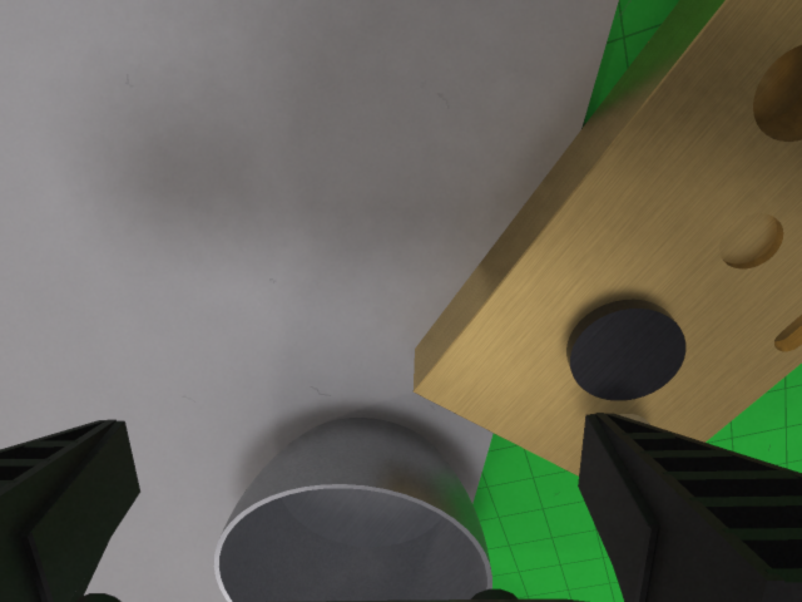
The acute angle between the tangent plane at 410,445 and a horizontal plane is 71°.
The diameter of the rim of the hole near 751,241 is 20 millimetres.
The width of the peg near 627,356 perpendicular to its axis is 42 millimetres.
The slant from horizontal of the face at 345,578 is 70°.
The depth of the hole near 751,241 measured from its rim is 4 millimetres.
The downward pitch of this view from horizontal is 60°.
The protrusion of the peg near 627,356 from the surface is 6 millimetres.
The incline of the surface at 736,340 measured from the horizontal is 0°.
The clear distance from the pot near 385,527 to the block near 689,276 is 29 millimetres.
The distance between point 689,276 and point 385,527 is 205 millimetres.
